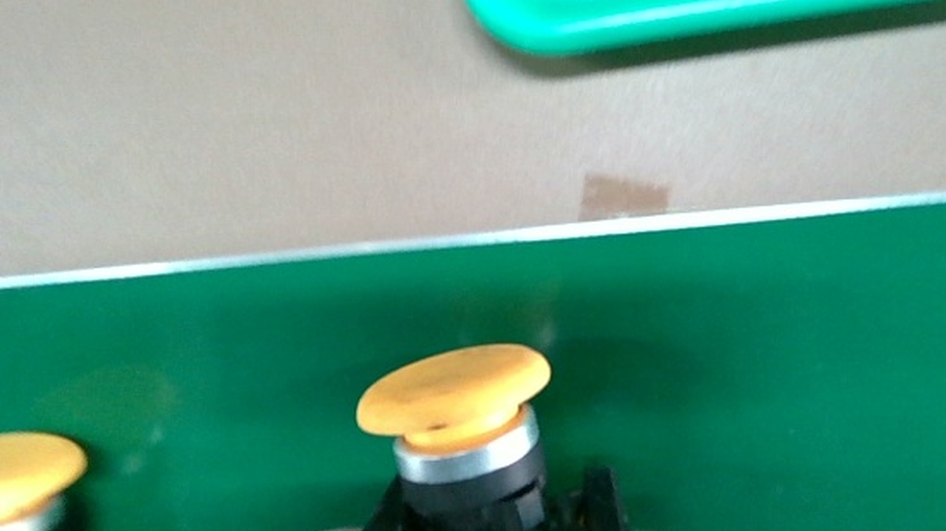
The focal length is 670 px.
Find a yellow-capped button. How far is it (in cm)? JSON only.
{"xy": [40, 463], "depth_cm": 16.6}
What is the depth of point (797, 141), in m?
0.223
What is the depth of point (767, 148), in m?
0.224
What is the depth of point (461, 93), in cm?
23.0
